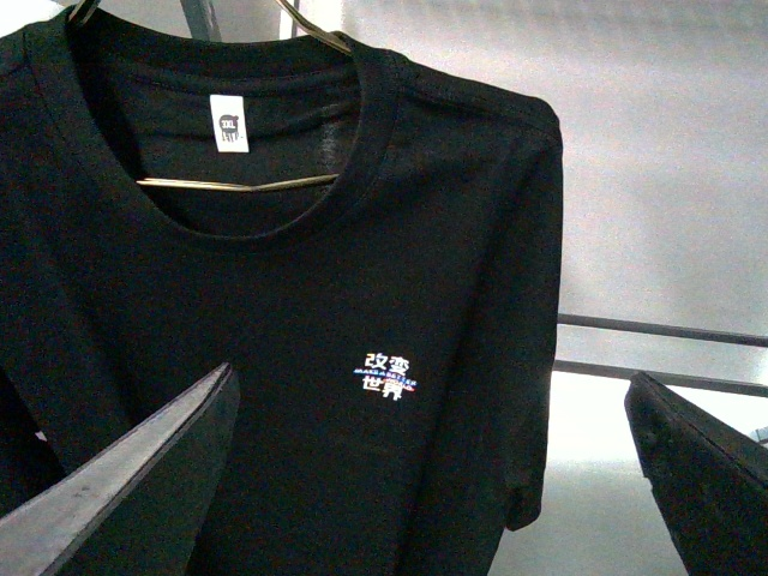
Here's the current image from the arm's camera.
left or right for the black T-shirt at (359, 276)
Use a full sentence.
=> Relative to the end effector, the black T-shirt at (359, 276) falls on the left.
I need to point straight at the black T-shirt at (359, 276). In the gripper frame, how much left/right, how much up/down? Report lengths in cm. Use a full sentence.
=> The alignment correction needed for the black T-shirt at (359, 276) in the tool frame is 2.4 centimetres to the left and 7.2 centimetres down.
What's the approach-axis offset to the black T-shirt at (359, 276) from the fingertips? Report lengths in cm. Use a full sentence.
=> Depth-wise, along the approach, the black T-shirt at (359, 276) lies in front of the fingers by 19.1 centimetres.
